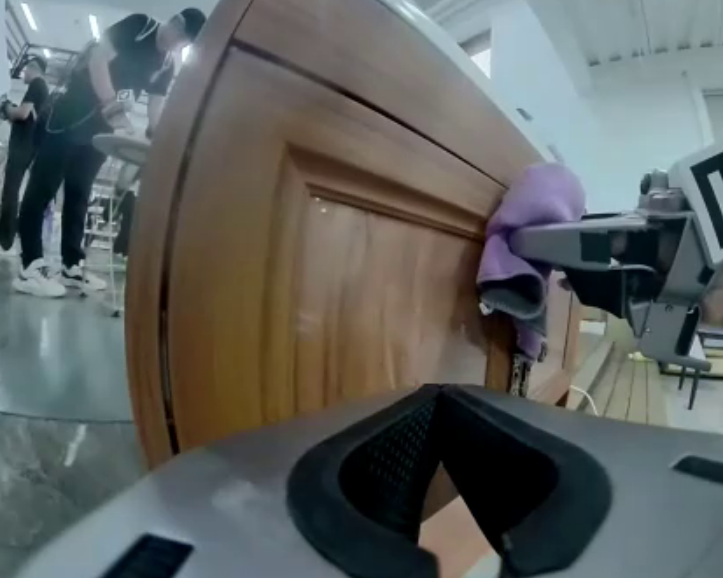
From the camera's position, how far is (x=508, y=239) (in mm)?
171

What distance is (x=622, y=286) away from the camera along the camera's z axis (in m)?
0.13

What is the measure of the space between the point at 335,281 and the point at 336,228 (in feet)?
0.08

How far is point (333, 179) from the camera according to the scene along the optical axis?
0.384 ft

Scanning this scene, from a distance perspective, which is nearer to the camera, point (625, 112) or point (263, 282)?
point (263, 282)

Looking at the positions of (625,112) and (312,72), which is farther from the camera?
(625,112)

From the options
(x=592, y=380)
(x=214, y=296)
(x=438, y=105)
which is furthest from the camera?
(x=592, y=380)

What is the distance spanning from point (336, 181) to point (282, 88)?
47mm

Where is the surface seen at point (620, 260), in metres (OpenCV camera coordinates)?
(0.160, -0.014, 0.114)

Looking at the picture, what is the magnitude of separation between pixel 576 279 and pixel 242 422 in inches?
9.43

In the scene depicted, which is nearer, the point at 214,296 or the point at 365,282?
the point at 214,296

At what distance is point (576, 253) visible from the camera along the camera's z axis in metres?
0.13

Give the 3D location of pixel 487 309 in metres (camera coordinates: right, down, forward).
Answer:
(0.093, 0.017, 0.182)

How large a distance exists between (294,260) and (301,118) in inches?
2.38

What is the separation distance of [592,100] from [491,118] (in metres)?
2.91

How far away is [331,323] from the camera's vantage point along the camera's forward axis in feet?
0.43

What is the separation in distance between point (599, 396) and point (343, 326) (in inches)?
45.69

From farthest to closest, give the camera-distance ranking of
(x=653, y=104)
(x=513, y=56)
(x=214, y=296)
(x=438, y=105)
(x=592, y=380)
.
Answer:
(x=513, y=56) → (x=653, y=104) → (x=592, y=380) → (x=438, y=105) → (x=214, y=296)

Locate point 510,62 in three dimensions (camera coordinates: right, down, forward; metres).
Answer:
(1.651, -2.767, 2.152)

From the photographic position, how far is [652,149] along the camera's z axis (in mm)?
1145

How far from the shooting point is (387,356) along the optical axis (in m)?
0.15

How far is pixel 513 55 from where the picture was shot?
209.6cm

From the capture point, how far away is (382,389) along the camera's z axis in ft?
0.50
